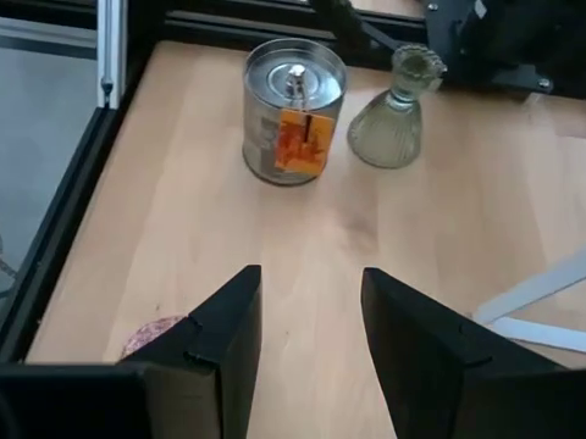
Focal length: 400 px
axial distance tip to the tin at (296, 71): 21 cm
